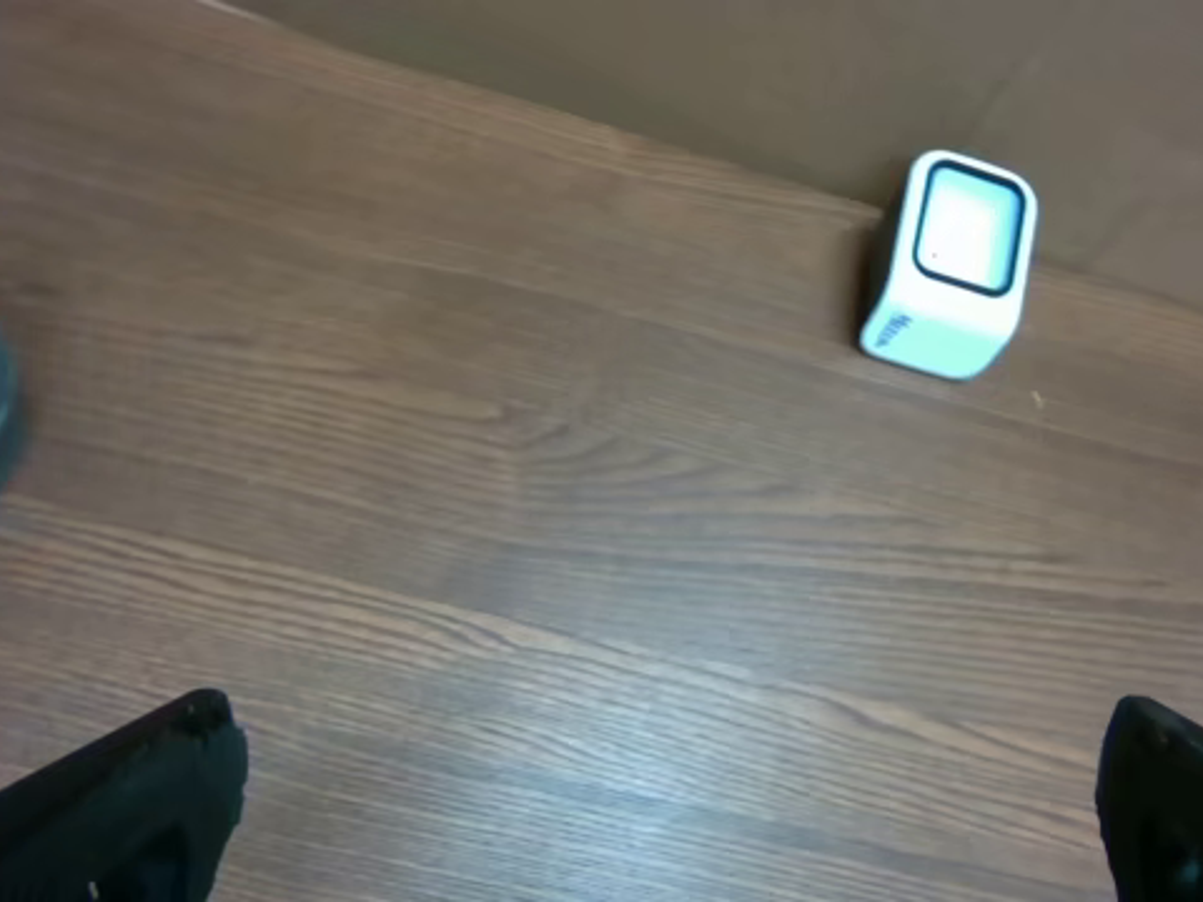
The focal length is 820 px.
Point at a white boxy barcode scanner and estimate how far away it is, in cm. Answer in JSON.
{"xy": [958, 236], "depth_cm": 52.2}
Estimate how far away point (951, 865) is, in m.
0.421
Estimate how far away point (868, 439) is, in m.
0.529
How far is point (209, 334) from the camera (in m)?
0.460
